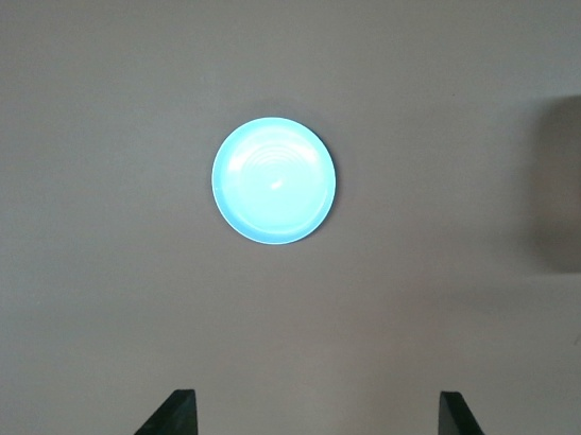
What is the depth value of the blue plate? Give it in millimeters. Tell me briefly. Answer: Maybe 612 millimetres.
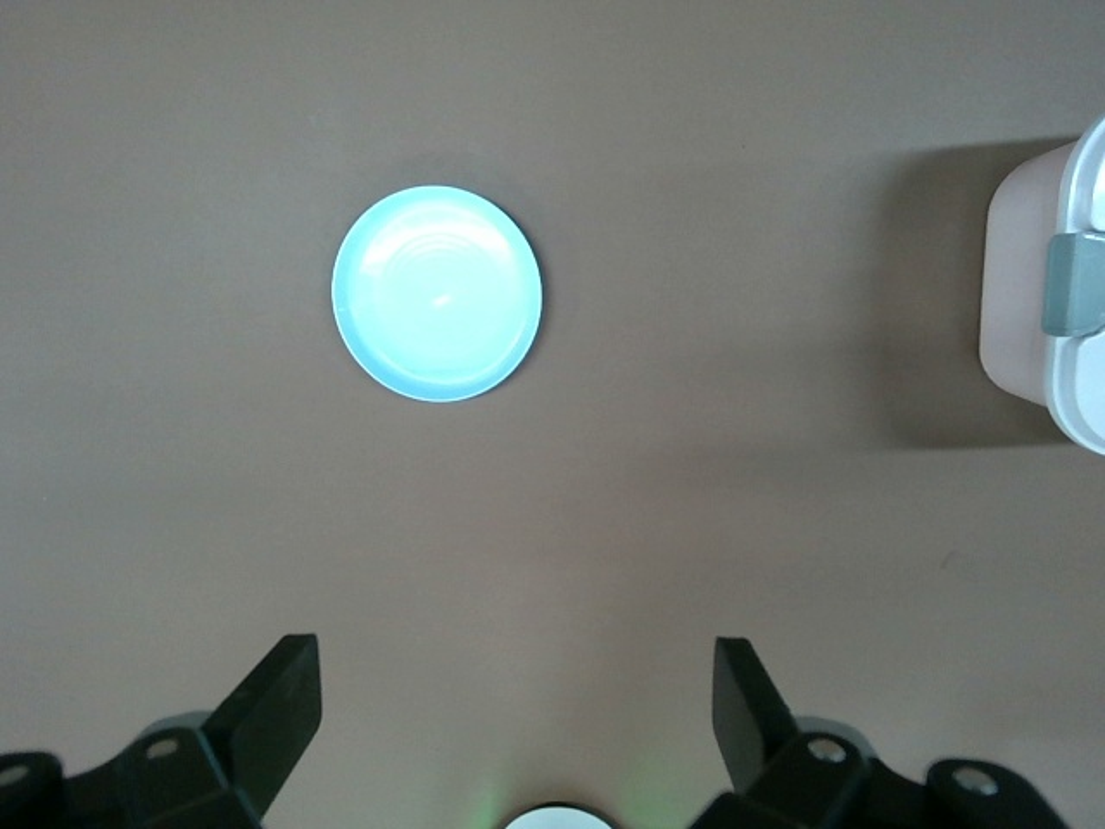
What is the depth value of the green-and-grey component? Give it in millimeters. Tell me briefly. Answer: Maybe 414 millimetres.
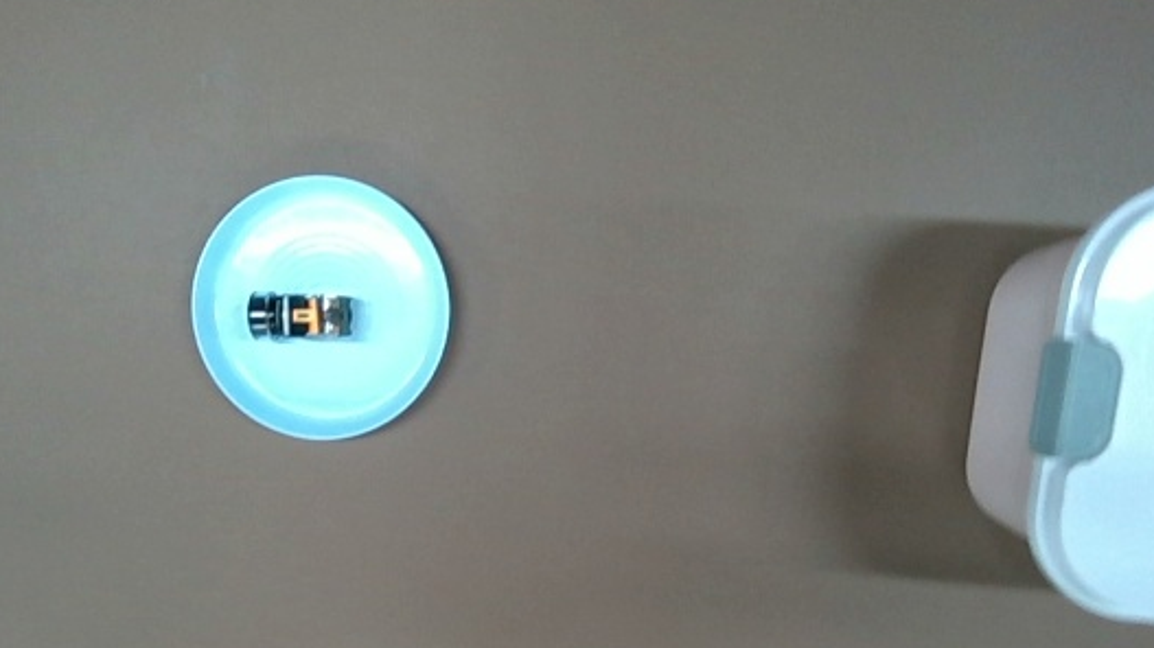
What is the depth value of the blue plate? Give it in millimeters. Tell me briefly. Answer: Maybe 601 millimetres.
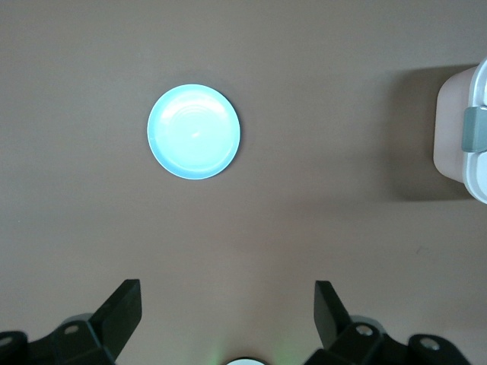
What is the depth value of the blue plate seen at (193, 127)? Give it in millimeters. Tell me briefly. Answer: Maybe 585 millimetres.
